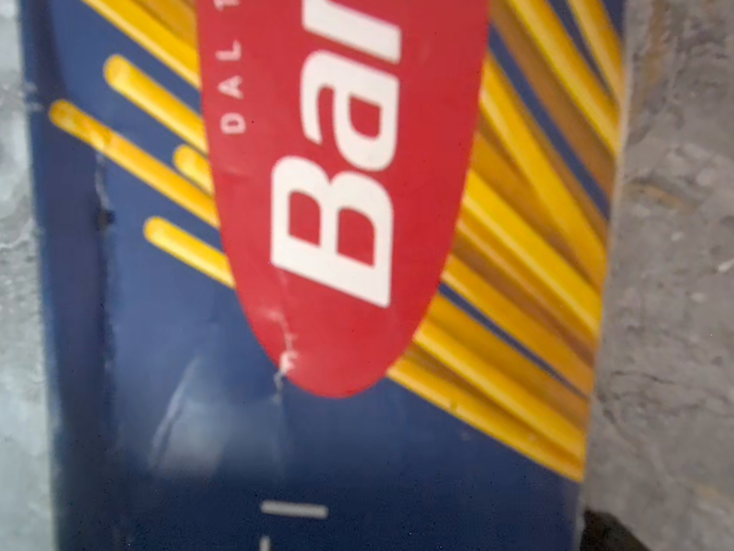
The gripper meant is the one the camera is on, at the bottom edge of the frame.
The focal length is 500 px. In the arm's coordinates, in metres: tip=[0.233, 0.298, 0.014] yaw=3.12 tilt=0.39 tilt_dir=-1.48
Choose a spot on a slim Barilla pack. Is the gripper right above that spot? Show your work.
Slim Barilla pack: at (324, 0)
Going straight down, the gripper lands at: (362, 533)
Error right in the image ~ -0.005 m
Error up in the image ~ 0.081 m
Image right, in the arm's axes = (cos(yaw), sin(yaw)) = (cos(3.12), sin(3.12)) = (-1.000, 0.022)
Image up, in the arm's axes = (-sin(yaw), cos(yaw)) = (-0.022, -1.000)
Move = error right * image right + error up * image up = -0.005 * (-1.000, 0.022) + 0.081 * (-0.022, -1.000) = (0.003, -0.081) m
Target = tip + move = (0.233, 0.298) + (0.003, -0.081) = (0.236, 0.217) m
Distance to move = sqrt(0.003**2 + (-0.081)**2) = 0.081 m
Lined up (within 0.02 m)? 0.081 >= 0.02, so no
